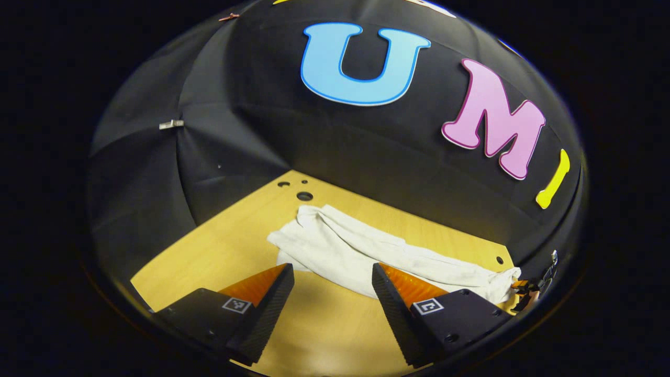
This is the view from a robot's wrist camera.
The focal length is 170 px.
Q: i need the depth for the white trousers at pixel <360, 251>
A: Maybe 375 millimeters.
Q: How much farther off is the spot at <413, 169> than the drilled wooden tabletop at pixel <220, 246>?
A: By about 150 millimeters.
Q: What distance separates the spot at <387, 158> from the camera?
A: I'd say 456 millimeters.
